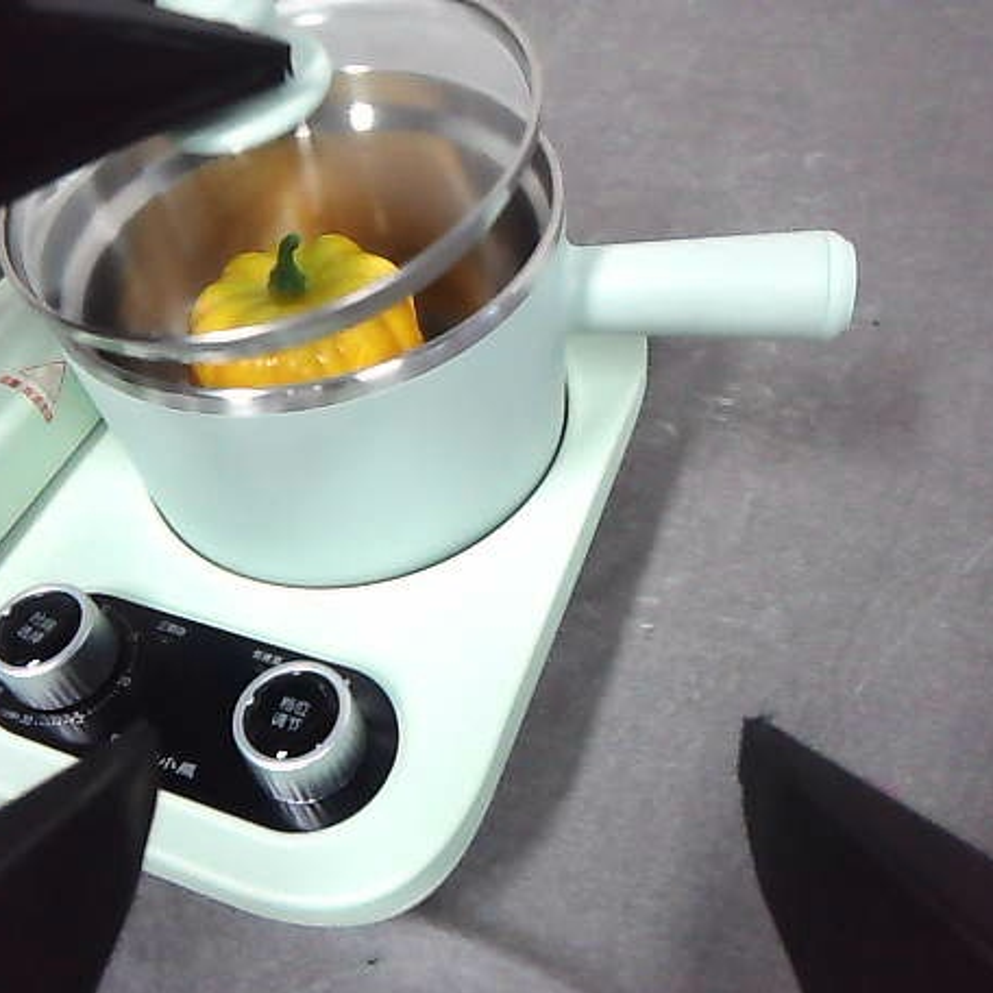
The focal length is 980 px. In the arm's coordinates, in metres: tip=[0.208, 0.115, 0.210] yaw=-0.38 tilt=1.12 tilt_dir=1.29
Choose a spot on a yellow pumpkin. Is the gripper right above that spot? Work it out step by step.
Yellow pumpkin: pixel (305, 316)
Where the gripper would land: below the image
Gap right in the image ≈ -0.039 m
Gap up in the image ≈ 0.133 m
Image right, in the arm's axes = (cos(yaw), sin(yaw)) = (cos(-0.38), sin(-0.38)) = (0.929, -0.371)
Image up, in the arm's axes = (-sin(yaw), cos(yaw)) = (0.371, 0.929)
Move = gap right × image right + gap up × image up = -0.039 × (0.929, -0.371) + 0.133 × (0.371, 0.929) = (0.013, 0.138) m
Goal = tip + move = (0.208, 0.115) + (0.013, 0.138) = (0.221, 0.253) m
Length of the move = √(0.013² + 0.138²) = 0.139 m
Lined up (within 0.02 m)? 0.139 ≥ 0.02, so no
